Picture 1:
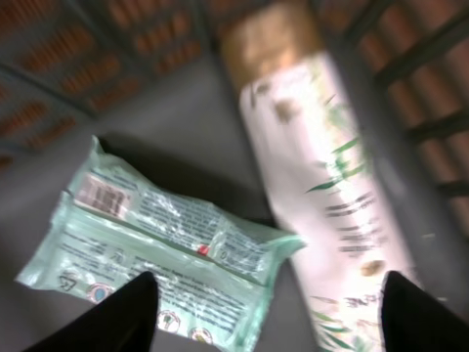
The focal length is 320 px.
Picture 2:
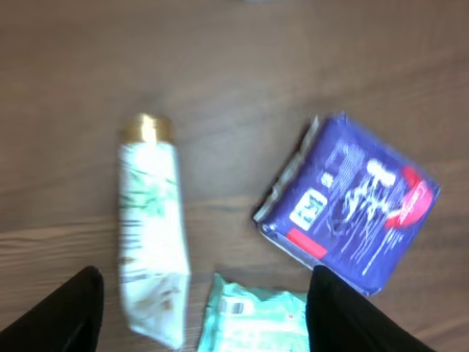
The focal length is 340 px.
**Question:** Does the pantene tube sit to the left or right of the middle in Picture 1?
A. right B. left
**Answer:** A.

